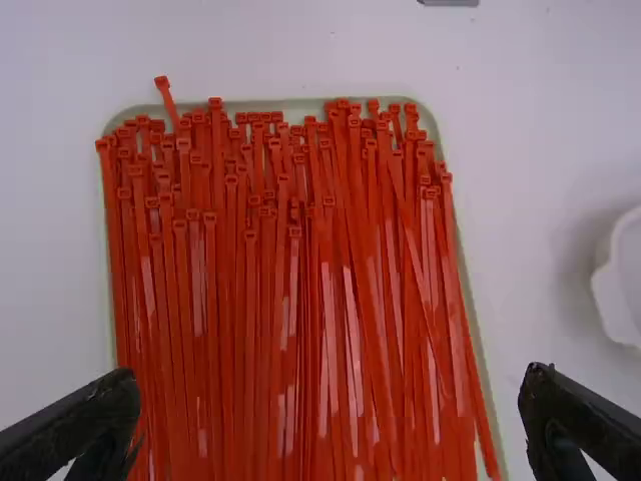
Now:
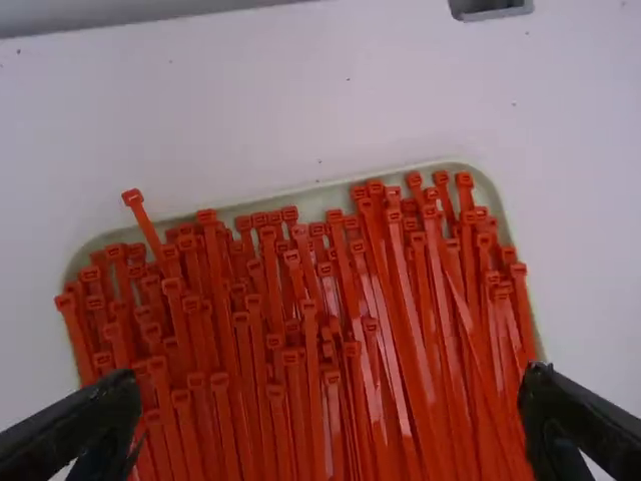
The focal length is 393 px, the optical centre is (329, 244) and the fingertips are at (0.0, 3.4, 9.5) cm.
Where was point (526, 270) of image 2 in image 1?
[451, 178]
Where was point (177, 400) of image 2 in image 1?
[176, 226]
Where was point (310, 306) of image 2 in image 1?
[284, 179]
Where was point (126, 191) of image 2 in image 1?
[158, 77]
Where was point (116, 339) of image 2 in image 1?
[136, 177]
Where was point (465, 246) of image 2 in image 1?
[407, 156]
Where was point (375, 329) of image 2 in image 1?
[331, 202]
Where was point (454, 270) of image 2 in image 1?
[397, 172]
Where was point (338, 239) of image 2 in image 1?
[311, 139]
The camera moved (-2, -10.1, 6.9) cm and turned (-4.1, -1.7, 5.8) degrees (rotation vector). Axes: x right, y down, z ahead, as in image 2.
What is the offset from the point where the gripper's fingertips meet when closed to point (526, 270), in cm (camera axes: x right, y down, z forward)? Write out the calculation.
In image 1: (451, 178)
Lens distortion: small
Corrected for the turn = (451, 178) rotated by (4.1, 1.7, -5.8) degrees = (457, 135)
Parallax in y = 135 - 270 = -135 px
Pixels from centre = 135 - 244 = -109 px
Depth = (focal length * move down - pixels from centre * move ahead) / parallax = (393 * (-10.1) - (-109) * 6.9) / (-135) = (-3969.3 - (-752.1)) / (-135) = -3217.2 / (-135) = 23.8 cm
Right of the camera = (x - centre x) * depth / focal length = (526 - 329) * 23.8 / 393 = 11.9 cm
Down from the camera = (y - centre y) * depth / focal length = (270 - 244) * 23.8 / 393 = 1.6 cm
From the fingertips = (right, down, depth) - fingertips = (11.9, 1.6, 23.8) - (0.0, 3.4, 9.5) = (11.9, -1.8, 14.3) cm
Between the fingers? no
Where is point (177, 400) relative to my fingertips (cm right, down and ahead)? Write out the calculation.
In image 1: (176, 226)
Lens distortion: small
Corrected for the turn = (176, 226) rotated by (4.1, 1.7, -5.8) degrees = (186, 213)
Parallax in y = 213 - 400 = -187 px
Pixels from centre = 213 - 244 = -31 px
Depth = (focal length * move down - pixels from centre * move ahead) / parallax = (393 * (-10.1) - (-31) * 6.9) / (-187) = (-3969.3 - (-213.9)) / (-187) = -3755.4 / (-187) = 20.1 cm
Right of the camera = (x - centre x) * depth / focal length = (177 - 329) * 20.1 / 393 = -7.8 cm
Down from the camera = (y - centre y) * depth / focal length = (400 - 244) * 20.1 / 393 = 8.0 cm
From the fingertips = (right, down, depth) - fingertips = (-7.8, 8.0, 20.1) - (0.0, 3.4, 9.5) = (-7.8, 4.6, 10.6) cm
Between the fingers? no
